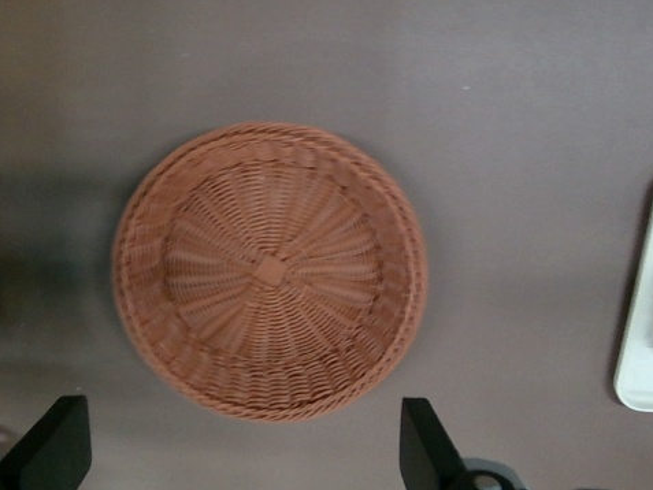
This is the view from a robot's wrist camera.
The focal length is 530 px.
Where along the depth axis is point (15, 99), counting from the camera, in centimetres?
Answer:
About 49.4 centimetres from the camera.
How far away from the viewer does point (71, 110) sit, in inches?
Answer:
The depth is 19.6 inches.
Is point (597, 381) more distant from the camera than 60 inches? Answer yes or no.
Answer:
no
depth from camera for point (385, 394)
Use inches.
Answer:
23.3 inches, roughly.
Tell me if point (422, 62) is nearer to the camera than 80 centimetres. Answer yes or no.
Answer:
yes
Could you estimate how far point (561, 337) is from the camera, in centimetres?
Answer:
Somewhere near 57.9 centimetres.
